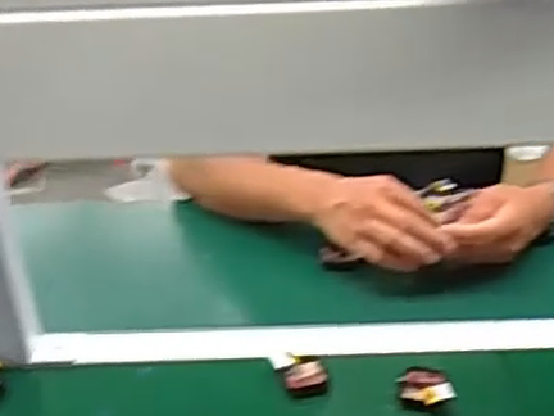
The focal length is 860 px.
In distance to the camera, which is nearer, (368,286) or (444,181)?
(368,286)

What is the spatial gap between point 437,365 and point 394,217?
155 millimetres

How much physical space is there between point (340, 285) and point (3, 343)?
1.105ft

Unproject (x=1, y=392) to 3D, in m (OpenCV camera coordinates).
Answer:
(-0.236, 0.158, 0.727)

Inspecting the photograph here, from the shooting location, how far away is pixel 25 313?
0.744 metres

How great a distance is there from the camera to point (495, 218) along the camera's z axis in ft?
2.680

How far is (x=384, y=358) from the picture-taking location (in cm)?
71.5

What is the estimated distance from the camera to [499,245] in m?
0.817

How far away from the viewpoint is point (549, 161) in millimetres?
1026

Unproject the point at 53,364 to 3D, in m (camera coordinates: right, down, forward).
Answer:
(-0.199, 0.139, 0.756)

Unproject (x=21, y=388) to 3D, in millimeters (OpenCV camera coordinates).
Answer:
(-221, 156, 733)

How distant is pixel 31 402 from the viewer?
28.79 inches

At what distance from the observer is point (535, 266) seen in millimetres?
866

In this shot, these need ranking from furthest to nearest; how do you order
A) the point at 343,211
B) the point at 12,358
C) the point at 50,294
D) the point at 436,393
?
1. the point at 50,294
2. the point at 343,211
3. the point at 12,358
4. the point at 436,393

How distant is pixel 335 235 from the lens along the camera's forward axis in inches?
33.15

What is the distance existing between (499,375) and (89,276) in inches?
19.47

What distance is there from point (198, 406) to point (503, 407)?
10.52 inches

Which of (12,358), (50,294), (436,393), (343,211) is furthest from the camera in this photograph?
(50,294)

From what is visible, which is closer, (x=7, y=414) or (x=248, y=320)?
(x=7, y=414)

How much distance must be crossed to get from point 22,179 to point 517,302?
7.079 feet

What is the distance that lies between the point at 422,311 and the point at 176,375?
26.7 centimetres

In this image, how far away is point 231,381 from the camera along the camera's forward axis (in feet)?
2.376

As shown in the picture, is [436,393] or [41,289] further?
[41,289]
